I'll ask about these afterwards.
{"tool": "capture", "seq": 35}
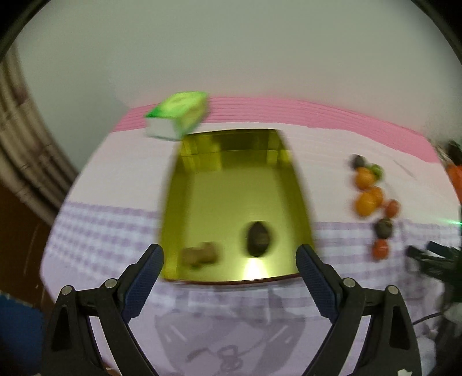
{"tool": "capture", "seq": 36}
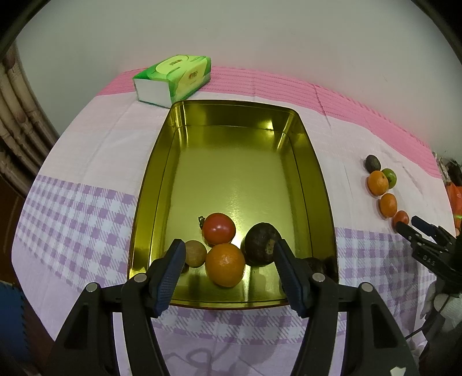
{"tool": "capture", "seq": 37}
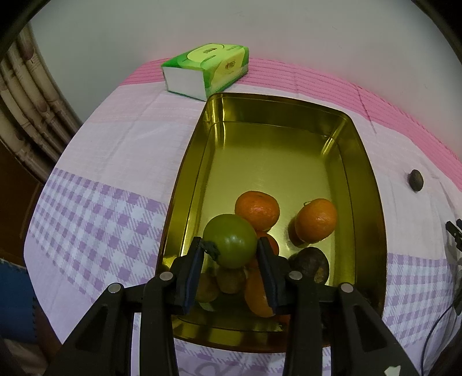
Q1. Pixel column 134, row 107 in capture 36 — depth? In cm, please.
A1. 28.1

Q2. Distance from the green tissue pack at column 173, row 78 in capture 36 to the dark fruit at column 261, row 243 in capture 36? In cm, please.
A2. 27.5

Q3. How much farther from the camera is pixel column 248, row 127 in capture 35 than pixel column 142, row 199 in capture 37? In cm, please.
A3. 19.3

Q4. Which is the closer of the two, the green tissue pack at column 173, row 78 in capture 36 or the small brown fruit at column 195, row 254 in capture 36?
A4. small brown fruit

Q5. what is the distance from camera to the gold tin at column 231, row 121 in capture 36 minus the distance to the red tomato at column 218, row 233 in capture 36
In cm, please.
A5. 9.0

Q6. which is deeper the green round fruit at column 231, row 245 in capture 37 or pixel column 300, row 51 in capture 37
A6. pixel column 300, row 51 in capture 37

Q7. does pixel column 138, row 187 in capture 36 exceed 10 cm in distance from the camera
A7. yes

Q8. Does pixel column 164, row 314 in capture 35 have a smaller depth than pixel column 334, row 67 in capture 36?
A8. yes

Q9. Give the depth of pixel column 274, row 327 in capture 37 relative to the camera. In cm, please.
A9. 12.3

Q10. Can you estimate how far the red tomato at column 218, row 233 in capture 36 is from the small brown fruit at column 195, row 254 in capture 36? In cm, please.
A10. 2.8

